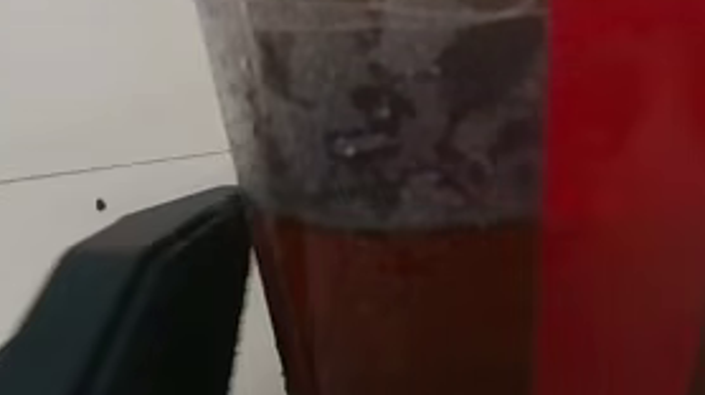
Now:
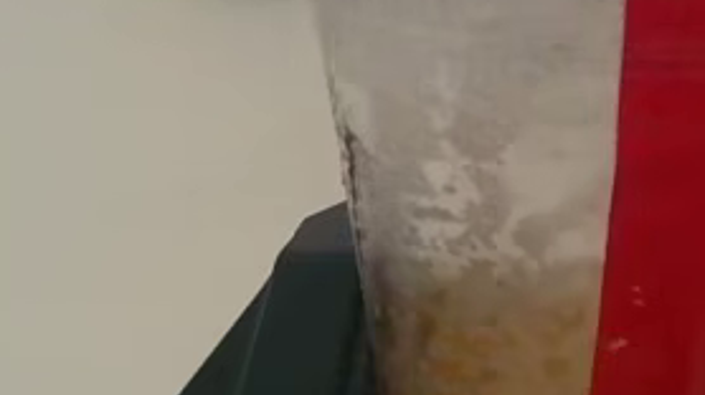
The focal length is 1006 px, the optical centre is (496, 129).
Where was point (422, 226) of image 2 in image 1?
moved
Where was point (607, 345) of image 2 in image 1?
moved
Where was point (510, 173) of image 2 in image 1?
moved
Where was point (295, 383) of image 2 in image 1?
on the gripper
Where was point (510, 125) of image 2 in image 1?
moved
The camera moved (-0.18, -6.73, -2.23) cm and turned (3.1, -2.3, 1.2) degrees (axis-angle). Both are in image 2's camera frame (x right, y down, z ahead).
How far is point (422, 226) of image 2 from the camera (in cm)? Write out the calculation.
Same point in image 1: it moved, so can't triangulate
Depth ≈ 6.3 cm
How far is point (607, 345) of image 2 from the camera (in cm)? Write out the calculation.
Same point in image 1: it moved, so can't triangulate
Depth ≈ 6.2 cm
